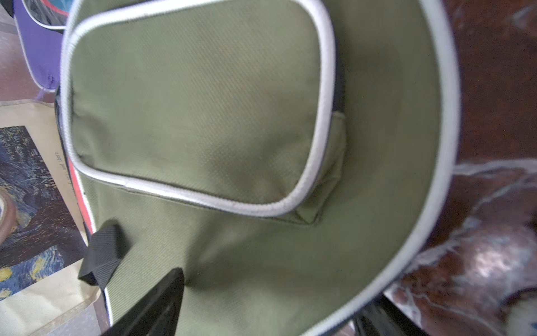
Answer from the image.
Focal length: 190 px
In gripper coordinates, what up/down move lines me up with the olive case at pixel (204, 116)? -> Up 2.8 inches.
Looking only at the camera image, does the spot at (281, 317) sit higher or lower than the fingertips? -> Lower.
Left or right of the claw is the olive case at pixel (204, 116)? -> Left.
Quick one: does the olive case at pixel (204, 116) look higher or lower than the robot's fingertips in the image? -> Higher.
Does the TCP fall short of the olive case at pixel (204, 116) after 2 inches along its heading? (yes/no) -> No.
